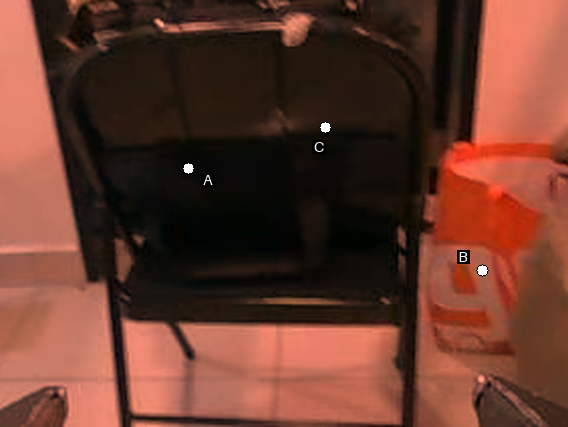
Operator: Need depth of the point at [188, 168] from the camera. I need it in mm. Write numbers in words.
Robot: Nine hundred seventy-six millimetres
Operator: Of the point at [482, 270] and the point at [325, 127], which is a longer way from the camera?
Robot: The point at [482, 270]
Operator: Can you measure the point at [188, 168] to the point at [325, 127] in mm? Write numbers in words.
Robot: One hundred seventy-three millimetres
